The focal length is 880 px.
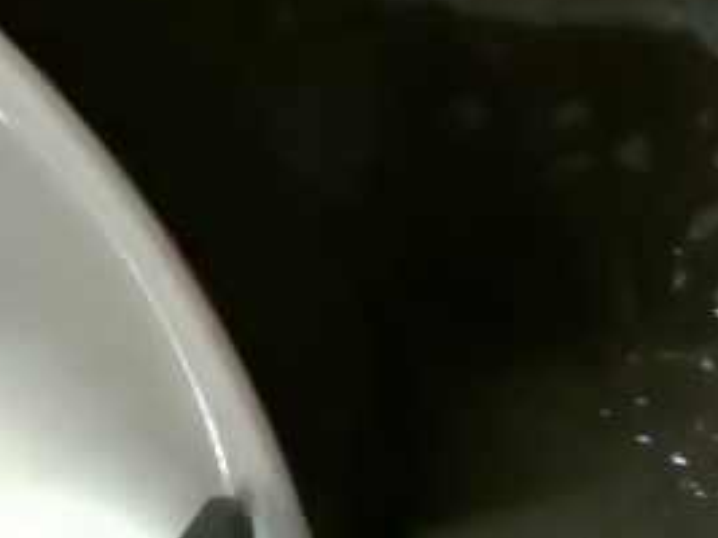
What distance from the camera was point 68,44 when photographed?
0.09m

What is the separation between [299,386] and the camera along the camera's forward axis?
0.308 feet

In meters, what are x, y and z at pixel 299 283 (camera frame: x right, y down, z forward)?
(-0.006, 0.001, 0.091)

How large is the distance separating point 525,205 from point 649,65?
0.056ft

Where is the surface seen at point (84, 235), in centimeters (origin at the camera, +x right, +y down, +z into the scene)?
(-2.9, -0.4, 8.9)

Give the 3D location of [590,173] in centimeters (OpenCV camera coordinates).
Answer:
(2.2, -0.9, 8.4)

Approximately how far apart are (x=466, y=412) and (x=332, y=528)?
2.1cm

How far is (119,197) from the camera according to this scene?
88mm

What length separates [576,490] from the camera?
9.4cm

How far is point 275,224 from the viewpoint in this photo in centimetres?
8.9

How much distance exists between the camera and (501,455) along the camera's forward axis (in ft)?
0.31

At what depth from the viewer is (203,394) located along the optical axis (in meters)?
0.09

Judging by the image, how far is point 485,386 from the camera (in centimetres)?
9.2

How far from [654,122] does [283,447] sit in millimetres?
51

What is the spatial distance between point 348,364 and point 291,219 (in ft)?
0.05

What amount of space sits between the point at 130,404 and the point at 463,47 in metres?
0.05

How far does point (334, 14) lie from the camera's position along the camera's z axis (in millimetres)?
82
